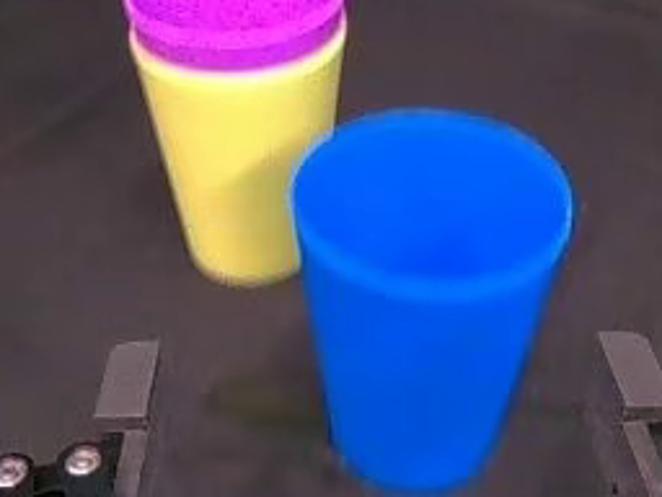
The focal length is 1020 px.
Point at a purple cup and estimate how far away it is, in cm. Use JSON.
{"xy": [234, 1], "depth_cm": 31.6}
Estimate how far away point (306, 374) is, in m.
0.296
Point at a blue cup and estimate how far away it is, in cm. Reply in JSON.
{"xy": [433, 293], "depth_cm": 20.5}
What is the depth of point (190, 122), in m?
0.284
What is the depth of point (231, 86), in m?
0.272
